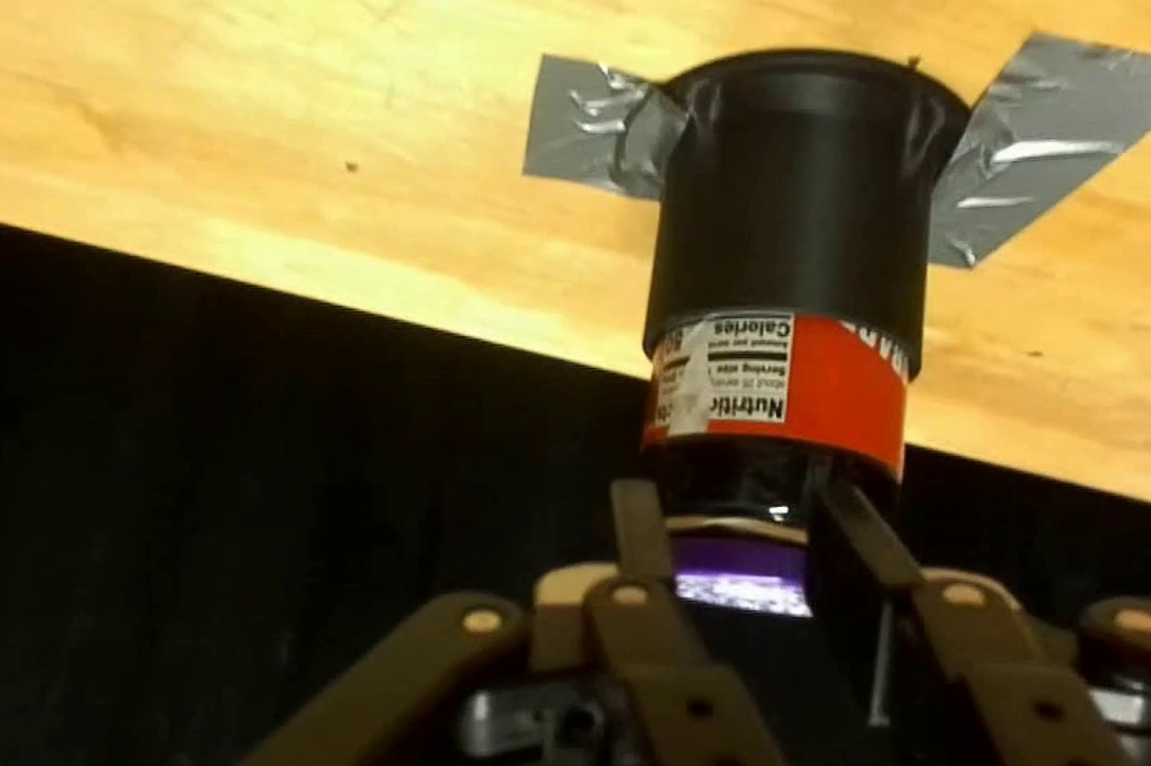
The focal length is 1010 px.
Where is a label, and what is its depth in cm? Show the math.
Position in the image: (852, 385)
Edges: (654, 369), (905, 405)
Span in the image = √((905 - 654)² + (405 - 369)²) = 254 px
Real span ≈ 6.7 cm
Depth = focal length · real span / span in the image = 1010 · 6.7 / 254 = 26.6 cm
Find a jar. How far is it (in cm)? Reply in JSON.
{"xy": [769, 462], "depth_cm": 25.3}
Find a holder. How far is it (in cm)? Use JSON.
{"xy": [797, 228], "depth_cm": 26.6}
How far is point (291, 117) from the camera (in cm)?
33.6
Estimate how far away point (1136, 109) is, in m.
0.267
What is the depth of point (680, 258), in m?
0.283
